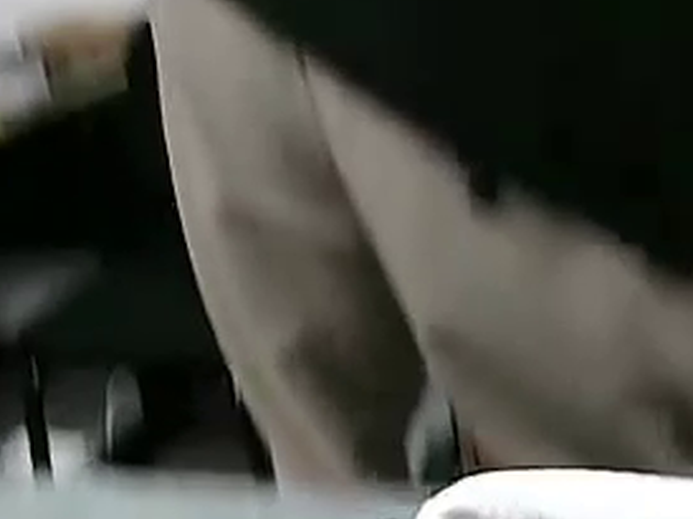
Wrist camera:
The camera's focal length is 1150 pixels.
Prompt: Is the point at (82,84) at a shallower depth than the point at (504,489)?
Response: no

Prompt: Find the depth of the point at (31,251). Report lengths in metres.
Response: 2.01

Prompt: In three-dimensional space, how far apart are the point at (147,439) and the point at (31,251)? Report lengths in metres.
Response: 0.40

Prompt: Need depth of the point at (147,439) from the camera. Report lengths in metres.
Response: 1.83

